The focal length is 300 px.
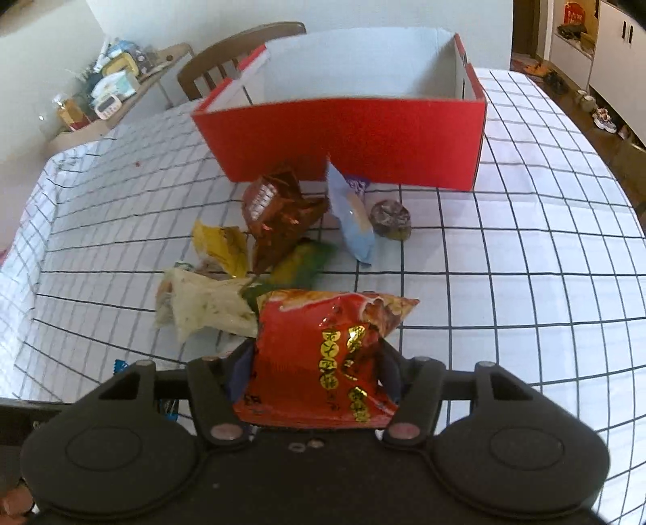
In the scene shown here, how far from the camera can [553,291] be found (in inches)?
7.92

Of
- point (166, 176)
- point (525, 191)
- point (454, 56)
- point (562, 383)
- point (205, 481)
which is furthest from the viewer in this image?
point (166, 176)

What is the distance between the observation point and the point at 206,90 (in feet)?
2.736

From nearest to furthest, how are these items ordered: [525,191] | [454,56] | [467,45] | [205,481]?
1. [205,481]
2. [525,191]
3. [454,56]
4. [467,45]

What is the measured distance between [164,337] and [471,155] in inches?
13.16

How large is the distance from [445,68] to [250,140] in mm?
289

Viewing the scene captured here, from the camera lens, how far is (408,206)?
0.901 feet

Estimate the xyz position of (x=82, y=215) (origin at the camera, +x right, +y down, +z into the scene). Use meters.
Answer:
(-0.456, -0.116, 0.441)

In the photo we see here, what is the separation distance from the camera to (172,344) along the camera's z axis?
10.26 inches

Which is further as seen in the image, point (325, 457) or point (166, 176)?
point (166, 176)

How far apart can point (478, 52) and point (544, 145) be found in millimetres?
963

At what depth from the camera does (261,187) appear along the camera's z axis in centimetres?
25.6

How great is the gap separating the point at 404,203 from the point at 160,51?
1.290 meters

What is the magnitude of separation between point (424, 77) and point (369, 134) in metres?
0.217

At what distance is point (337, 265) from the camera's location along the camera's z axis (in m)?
0.261

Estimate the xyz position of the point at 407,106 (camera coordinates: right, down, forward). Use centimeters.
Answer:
(6.9, -13.0, 19.8)

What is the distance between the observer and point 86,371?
26.7 cm

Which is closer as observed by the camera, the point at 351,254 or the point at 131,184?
the point at 351,254

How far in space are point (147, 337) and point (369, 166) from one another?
28.3cm

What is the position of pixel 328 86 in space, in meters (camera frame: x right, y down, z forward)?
(0.016, -0.288, 0.396)

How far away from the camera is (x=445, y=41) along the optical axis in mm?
279

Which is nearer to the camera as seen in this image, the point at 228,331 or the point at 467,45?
the point at 228,331

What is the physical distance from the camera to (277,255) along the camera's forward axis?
25.9cm
